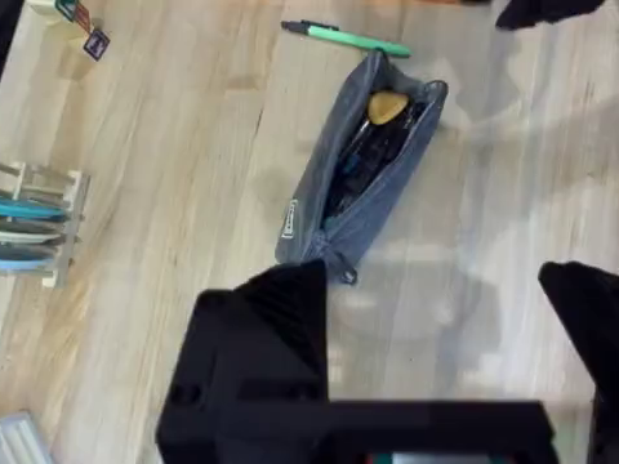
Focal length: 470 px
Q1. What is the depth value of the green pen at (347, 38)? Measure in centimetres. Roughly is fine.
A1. 51 cm.

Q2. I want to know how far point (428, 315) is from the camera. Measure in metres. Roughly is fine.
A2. 0.46 m.

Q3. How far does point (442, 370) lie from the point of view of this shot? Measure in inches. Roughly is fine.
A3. 18 in.

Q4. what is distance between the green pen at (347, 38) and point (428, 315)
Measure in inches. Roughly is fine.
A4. 12 in.

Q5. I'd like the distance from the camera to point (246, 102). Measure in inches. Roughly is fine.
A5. 21 in.

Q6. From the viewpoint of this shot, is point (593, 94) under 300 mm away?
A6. Nope.

